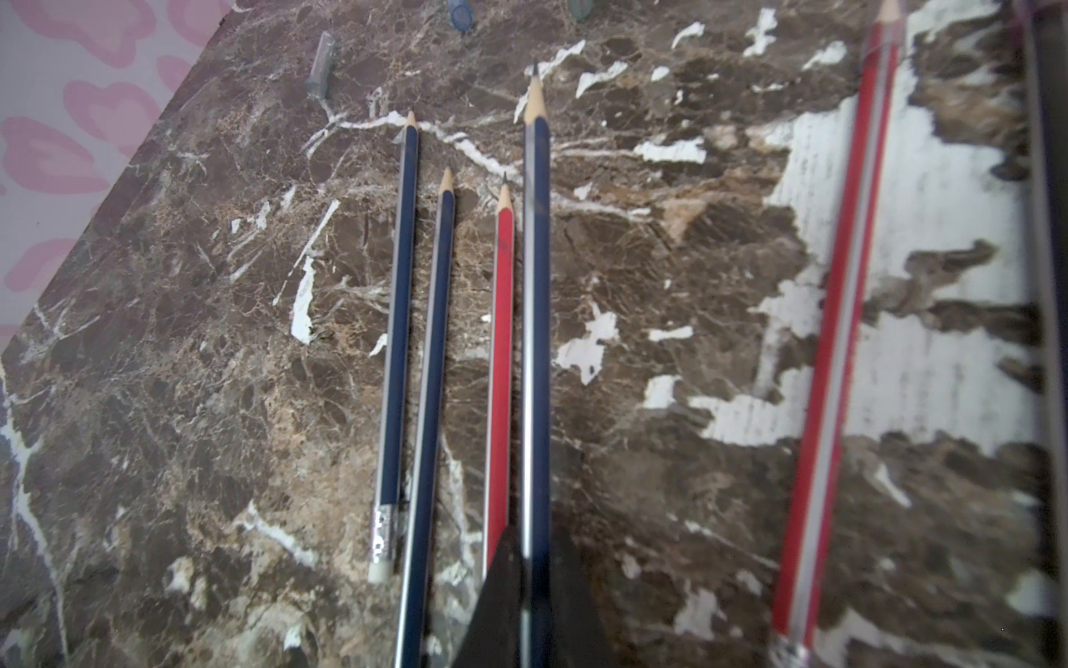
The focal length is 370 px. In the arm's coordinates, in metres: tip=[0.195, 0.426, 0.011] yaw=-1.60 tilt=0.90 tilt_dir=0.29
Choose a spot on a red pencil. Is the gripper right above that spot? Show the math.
Red pencil: at (833, 358)
Spot straight below the gripper: (540, 546)
Gap right in the image ≈ 0.074 m
Gap up in the image ≈ 0.040 m
Image right, in the arm's axes = (cos(yaw), sin(yaw)) = (cos(-1.60), sin(-1.60)) = (-0.029, -1.000)
Image up, in the arm's axes = (-sin(yaw), cos(yaw)) = (1.000, -0.029)
Move = gap right · image right + gap up · image up = 0.074 · (-0.029, -1.000) + 0.040 · (1.000, -0.029) = (0.038, -0.075) m
New position = tip + move = (0.195, 0.426) + (0.038, -0.075) = (0.233, 0.351) m
Distance to move = √(0.038² + (-0.075)²) = 0.084 m
Lined up (within 0.02 m)? 0.084 ≥ 0.02, so no
